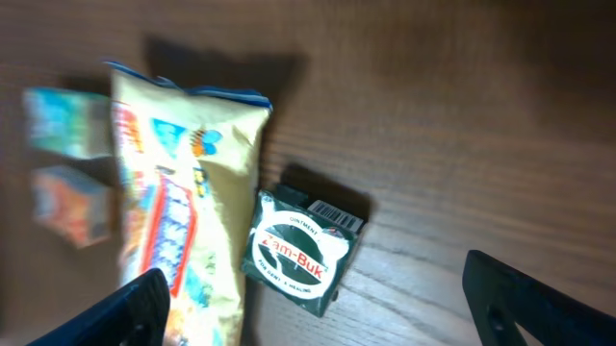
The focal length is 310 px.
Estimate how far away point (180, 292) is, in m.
0.21
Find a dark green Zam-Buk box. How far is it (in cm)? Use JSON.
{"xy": [304, 232], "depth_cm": 18.0}
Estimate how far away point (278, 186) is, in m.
0.20
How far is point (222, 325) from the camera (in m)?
0.21
